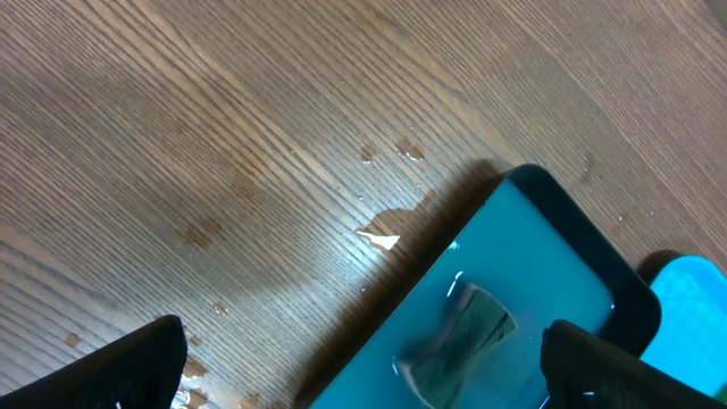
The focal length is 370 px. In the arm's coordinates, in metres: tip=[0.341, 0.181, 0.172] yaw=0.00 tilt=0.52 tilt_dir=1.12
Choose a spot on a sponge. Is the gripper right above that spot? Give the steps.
Sponge: pixel (437, 364)
Where the gripper would land: (303, 252)
Offset right in the picture ≈ 0.095 m
Offset up in the picture ≈ -0.080 m
Picture right, in the arm's axes = (cos(yaw), sin(yaw)) = (cos(0.00), sin(0.00)) = (1.000, 0.000)
Picture up, in the arm's axes = (-sin(yaw), cos(yaw)) = (0.000, 1.000)
Move = offset right × picture right + offset up × picture up = 0.095 × (1.000, 0.000) + (-0.080) × (0.000, 1.000) = (0.095, -0.080) m
Target = tip + move = (0.341, 0.181) + (0.095, -0.080) = (0.436, 0.101) m
Distance to move = √(0.095² + (-0.080)²) = 0.124 m
Lined up (within 0.02 m)? 0.124 ≥ 0.02, so no
